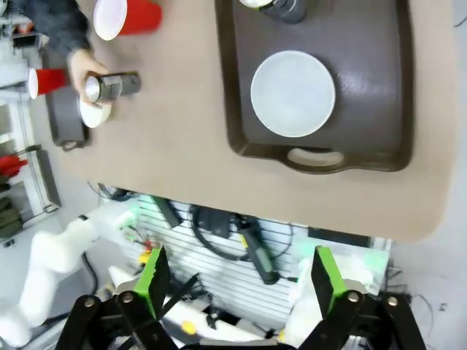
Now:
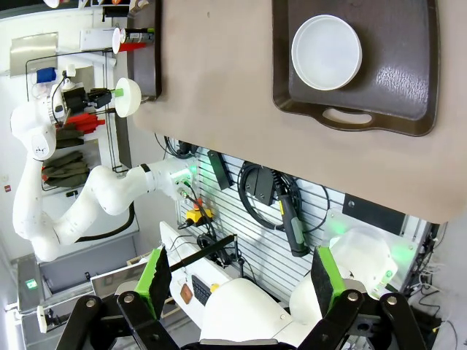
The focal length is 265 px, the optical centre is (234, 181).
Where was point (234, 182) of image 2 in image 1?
[183, 219]
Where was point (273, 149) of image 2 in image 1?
[233, 195]
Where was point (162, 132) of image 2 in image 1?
[95, 179]
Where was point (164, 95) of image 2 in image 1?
[93, 139]
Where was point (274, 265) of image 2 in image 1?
[244, 293]
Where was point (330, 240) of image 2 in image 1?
[299, 263]
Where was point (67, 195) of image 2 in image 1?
[5, 245]
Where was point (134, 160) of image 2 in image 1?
[64, 199]
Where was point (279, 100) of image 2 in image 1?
[236, 146]
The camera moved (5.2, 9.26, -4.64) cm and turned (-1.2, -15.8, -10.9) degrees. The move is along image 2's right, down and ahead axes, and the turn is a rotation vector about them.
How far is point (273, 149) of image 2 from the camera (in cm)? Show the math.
Same point in image 1: (233, 195)
Lens distortion: small
Without the rotation = (233, 195) rotated by (1.2, 15.8, 10.9) degrees = (305, 197)
Disparity in y = 197 − 149 = 48 px
Pixels from centre = 197 − 181 = 16 px
Depth = (focal length × move down − pixels from centre × move ahead) ÷ disparity = (265 × 9.26 − 16 × (-4.64)) ÷ 48 = (2453.9 − (-74.24)) ÷ 48 = 2528.14 ÷ 48 = 52.7 cm
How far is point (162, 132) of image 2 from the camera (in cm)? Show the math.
Same point in image 1: (95, 179)
Lens distortion: too large to triangulate
Depth by eye ≈ 89.7 cm
